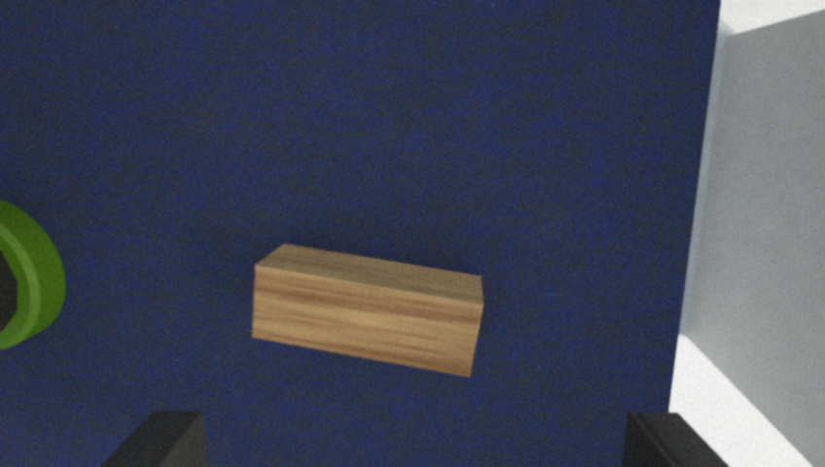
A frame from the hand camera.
In the end effector frame, what up/down move lines me up with the surface at [412, 212]?
A) 30 mm down
B) 30 mm up
B

Relative to the hand, does the block fall on the left or right?
A) left
B) right
A

In the image from the wrist camera, what shift lines the gripper up on the surface at [160, 43]?
A) 127 mm left and 114 mm down
B) 127 mm right and 114 mm up
C) 127 mm right and 114 mm down
D) 127 mm left and 114 mm up
D

which way to nudge the arm for the surface at [83, 218], left or right
A) right
B) left
B

Along the tool's up/down axis, how far is the surface at [83, 218] from the gripper's pointing line?
A) 23 mm down
B) 23 mm up
B

Forward gap along the approach axis between gripper tips and the block?
A) 49 mm
B) 108 mm
B

